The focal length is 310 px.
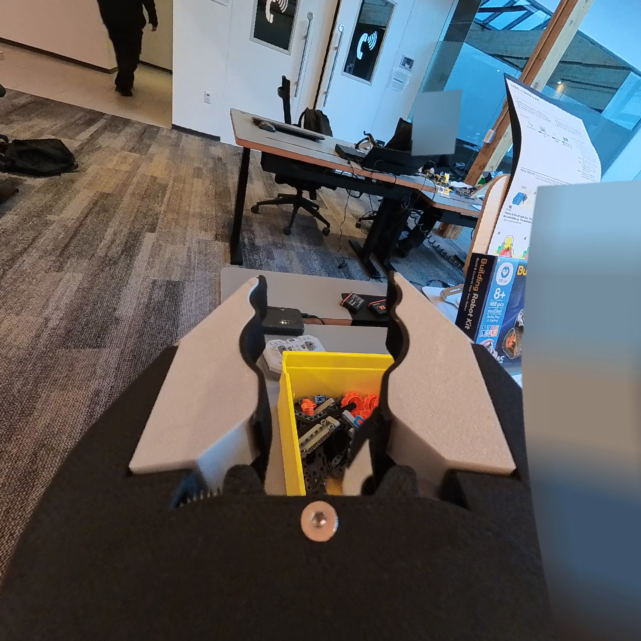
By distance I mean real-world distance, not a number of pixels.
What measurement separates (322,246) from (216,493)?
2542 mm

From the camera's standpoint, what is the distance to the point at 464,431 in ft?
0.223

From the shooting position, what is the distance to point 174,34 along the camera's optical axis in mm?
3238

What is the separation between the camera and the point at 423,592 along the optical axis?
0.045 meters

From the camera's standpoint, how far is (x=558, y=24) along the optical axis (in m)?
2.380

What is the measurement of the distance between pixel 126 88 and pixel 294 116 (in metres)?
2.263

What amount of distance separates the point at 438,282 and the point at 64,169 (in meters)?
2.956

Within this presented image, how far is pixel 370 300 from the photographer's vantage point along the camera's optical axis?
747 mm

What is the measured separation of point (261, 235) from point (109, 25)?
345.9cm

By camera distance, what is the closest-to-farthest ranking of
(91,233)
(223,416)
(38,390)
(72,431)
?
(223,416) < (72,431) < (38,390) < (91,233)

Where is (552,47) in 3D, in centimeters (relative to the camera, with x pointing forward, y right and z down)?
(244.3, 197.4, -231.6)

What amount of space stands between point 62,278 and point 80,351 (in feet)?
1.636

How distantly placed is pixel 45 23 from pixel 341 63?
4.785 metres

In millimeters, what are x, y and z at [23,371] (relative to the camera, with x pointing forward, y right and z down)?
(1126, -1025, 171)

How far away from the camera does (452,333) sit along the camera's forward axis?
95 mm

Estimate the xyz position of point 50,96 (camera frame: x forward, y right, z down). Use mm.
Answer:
(3467, -3023, -2541)

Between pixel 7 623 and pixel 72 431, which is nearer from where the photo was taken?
pixel 7 623

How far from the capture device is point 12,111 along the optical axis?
2.843 meters

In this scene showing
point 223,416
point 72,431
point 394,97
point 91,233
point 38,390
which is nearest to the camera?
point 223,416

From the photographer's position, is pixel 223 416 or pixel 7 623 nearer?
pixel 7 623

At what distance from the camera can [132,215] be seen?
2078mm

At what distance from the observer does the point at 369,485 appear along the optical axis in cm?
32.1
